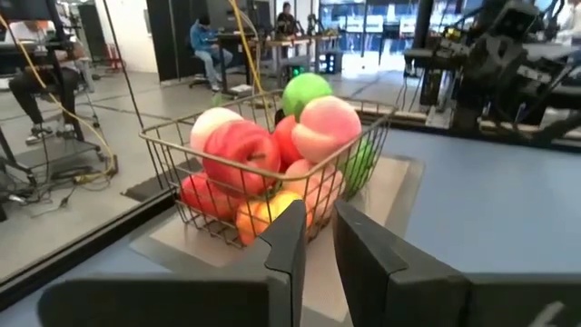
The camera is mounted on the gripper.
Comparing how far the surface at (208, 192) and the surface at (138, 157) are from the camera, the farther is the surface at (138, 157).
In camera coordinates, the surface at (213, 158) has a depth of 26.7 centimeters.
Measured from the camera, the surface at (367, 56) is 488.9 centimeters away.
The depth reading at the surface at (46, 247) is 153.7 centimeters.
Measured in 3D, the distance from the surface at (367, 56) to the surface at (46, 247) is 477.5 centimeters.
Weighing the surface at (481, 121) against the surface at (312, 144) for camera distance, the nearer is the surface at (312, 144).
